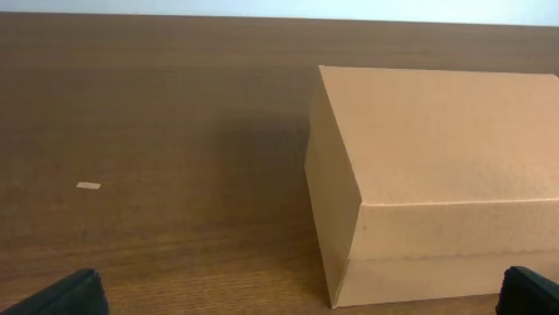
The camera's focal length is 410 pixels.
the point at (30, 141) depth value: 36.1cm
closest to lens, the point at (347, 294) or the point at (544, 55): the point at (347, 294)
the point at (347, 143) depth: 22.3cm
